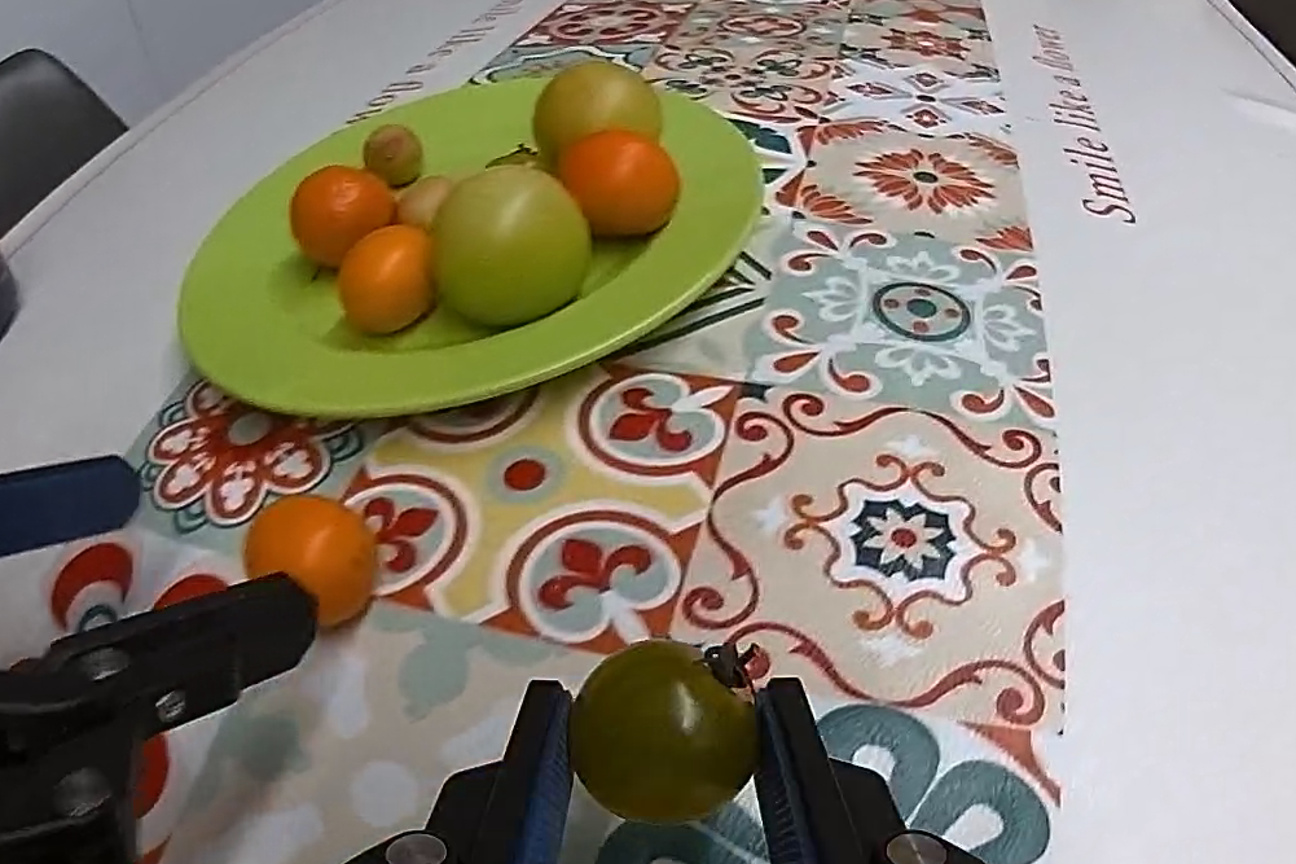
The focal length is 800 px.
- Which side of the orange @ (316, 539), right or left in the camera view, faces away from the dark green tomato @ (662, 744)?
= left
- Compared with the yellow-green fruit @ (597, 95), does the orange @ (316, 539) have more room between it and the photo's bottom edge?
= no
- Mirror this picture across its vertical midline: is the green plate @ (259, 323) now left or right of centre?
= right
- Coming at the orange @ (316, 539) from the side opposite the dark green tomato @ (662, 744): is that the left or right in the camera image?
= left
- To spot the green plate @ (259, 323) near the beginning of an edge-to-edge sweep of the photo, should the sweep begin at the right or left edge?
= left
